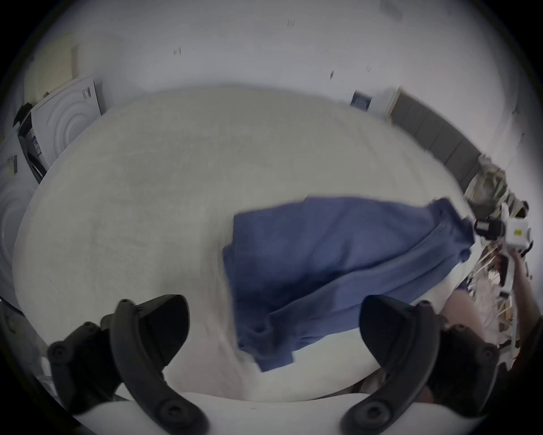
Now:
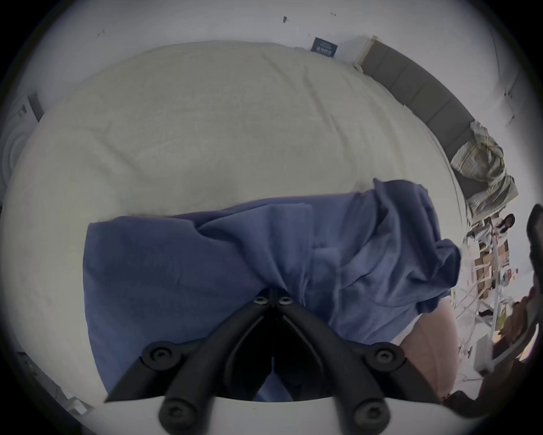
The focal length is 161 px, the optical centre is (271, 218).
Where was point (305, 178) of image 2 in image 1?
[377, 198]
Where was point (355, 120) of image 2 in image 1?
[393, 168]
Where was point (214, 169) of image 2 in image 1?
[339, 187]
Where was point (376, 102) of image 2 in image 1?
[404, 152]
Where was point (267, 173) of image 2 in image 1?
[361, 193]
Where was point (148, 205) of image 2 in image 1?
[311, 196]
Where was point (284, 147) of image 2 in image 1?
[364, 182]
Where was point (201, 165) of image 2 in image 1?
[332, 183]
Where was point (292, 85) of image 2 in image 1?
[355, 143]
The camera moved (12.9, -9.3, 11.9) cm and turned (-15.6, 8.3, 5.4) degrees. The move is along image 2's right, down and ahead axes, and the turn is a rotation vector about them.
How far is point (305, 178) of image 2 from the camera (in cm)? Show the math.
Same point in image 1: (377, 198)
Lens distortion: too large to triangulate
Depth: about 16.7 cm
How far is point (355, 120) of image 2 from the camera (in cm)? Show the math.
Same point in image 1: (393, 168)
Lens distortion: too large to triangulate
Depth: about 25.4 cm
